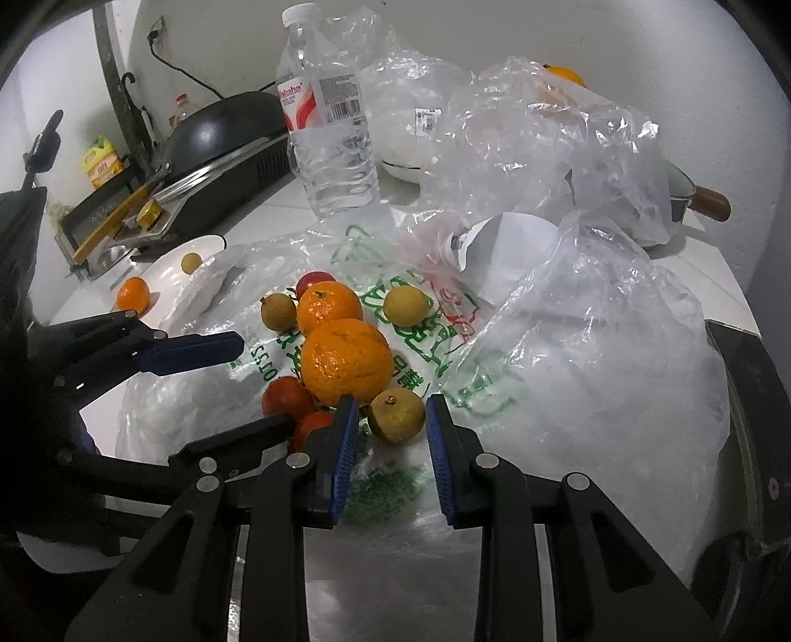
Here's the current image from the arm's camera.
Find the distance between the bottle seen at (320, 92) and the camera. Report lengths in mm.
178 mm

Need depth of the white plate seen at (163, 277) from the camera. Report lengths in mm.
289 mm

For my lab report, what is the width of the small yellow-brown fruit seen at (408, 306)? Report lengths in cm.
2.5 cm

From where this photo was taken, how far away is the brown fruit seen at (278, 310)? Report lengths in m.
0.189 m

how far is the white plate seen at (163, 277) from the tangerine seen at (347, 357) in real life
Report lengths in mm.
310 mm

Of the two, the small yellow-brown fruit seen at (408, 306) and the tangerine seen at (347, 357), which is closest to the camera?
the tangerine

